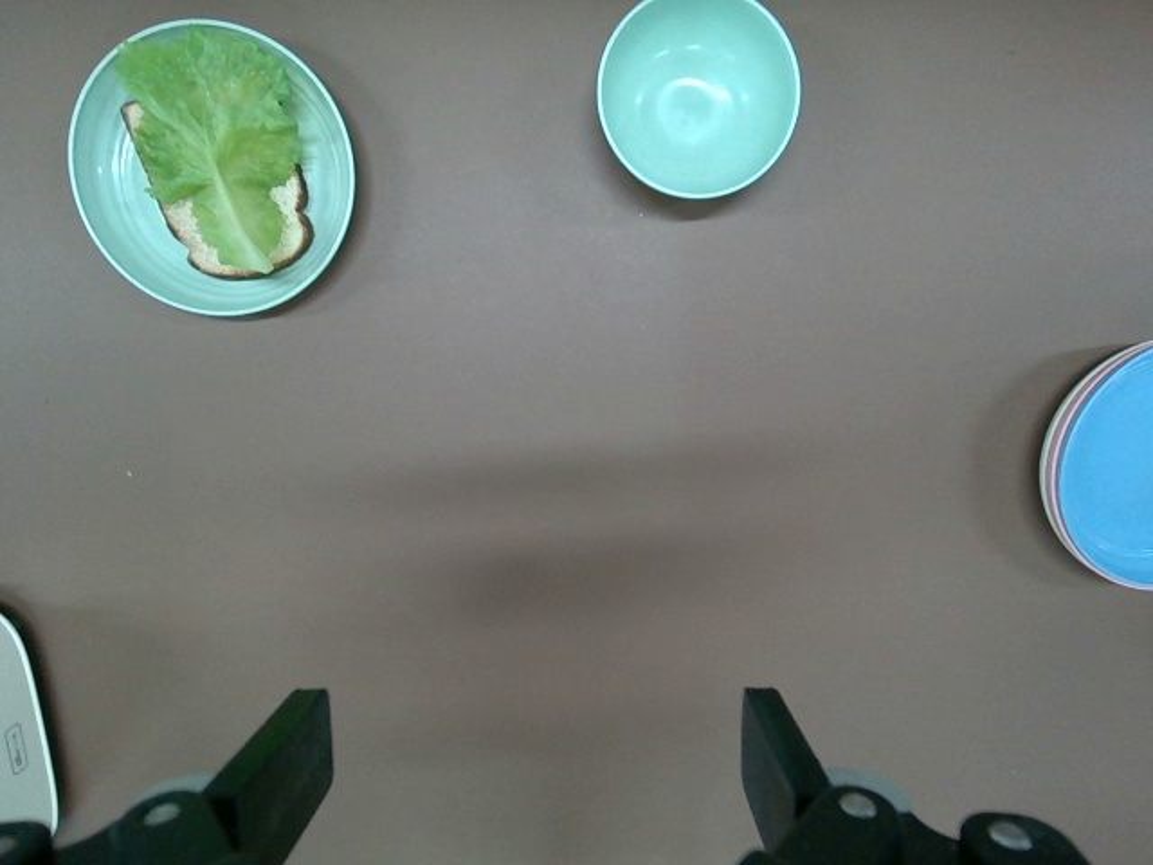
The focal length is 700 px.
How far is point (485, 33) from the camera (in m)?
0.500
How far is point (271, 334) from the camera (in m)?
0.533
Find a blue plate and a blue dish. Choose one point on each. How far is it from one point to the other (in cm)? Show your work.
Blue plate: at (1107, 455), depth ≈ 54.4 cm
Blue dish: at (698, 81), depth ≈ 49.4 cm
Offset across the image ≈ 42.4 cm
Depth offset = 54.4 − 49.4 = 5.0 cm
Straight-line distance = √(offset across the image² + depth offset²) = √(42.4² + 5.0²) = 42.7 cm
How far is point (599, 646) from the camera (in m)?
0.575
